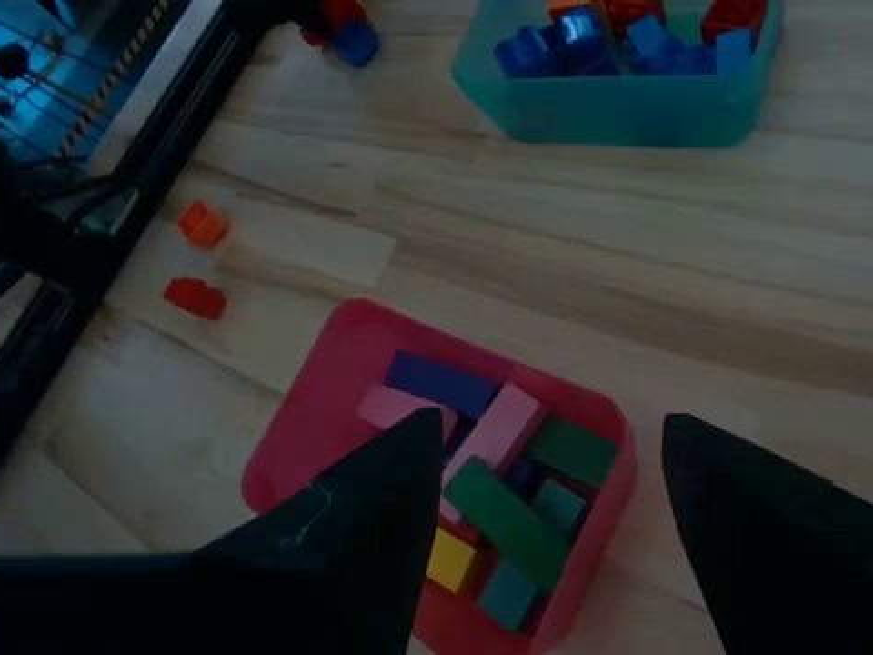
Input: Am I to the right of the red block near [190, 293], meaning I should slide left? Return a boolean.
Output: true
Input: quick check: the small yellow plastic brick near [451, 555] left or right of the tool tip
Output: left
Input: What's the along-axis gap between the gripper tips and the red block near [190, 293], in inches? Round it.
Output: approximately 14 inches
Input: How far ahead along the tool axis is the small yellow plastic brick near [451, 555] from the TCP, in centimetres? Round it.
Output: approximately 15 centimetres
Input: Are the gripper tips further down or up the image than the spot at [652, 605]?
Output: up
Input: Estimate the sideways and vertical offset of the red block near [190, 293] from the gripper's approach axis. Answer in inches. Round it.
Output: left 10 inches, then down 3 inches
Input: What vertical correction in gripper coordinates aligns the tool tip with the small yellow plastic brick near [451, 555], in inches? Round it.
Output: down 6 inches
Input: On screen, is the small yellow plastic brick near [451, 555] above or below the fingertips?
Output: below
